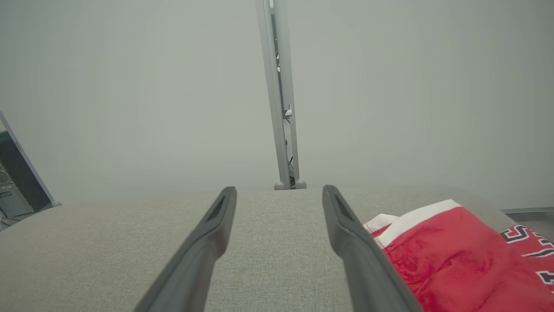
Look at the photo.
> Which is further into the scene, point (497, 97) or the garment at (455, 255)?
point (497, 97)
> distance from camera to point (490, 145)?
25.0 inches
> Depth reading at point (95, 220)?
17.7 inches
